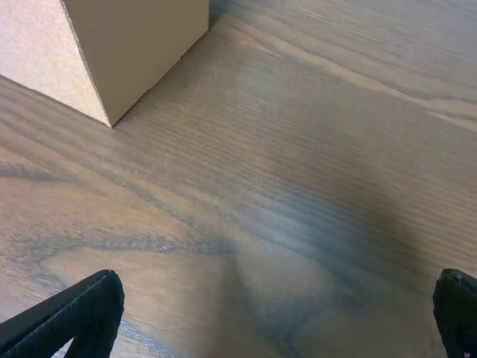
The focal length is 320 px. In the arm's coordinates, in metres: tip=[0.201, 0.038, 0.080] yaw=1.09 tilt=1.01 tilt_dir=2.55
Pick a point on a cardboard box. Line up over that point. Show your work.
Cardboard box: at (86, 50)
Going straight down, the gripper lands at: (246, 336)
Gap right in the image ≈ -0.100 m
Gap up in the image ≈ 0.128 m
Image right, in the arm's axes = (cos(yaw), sin(yaw)) = (cos(1.09), sin(1.09)) = (0.462, 0.887)
Image up, in the arm's axes = (-sin(yaw), cos(yaw)) = (-0.887, 0.462)
Move = gap right × image right + gap up × image up = -0.100 × (0.462, 0.887) + 0.128 × (-0.887, 0.462) = (-0.160, -0.030) m
New position = tip + move = (0.201, 0.038) + (-0.160, -0.030) = (0.041, 0.008) m
Distance to move = √((-0.160)² + (-0.030)²) = 0.163 m
Already lined up (within 0.02 m)? 0.163 ≥ 0.02, so no
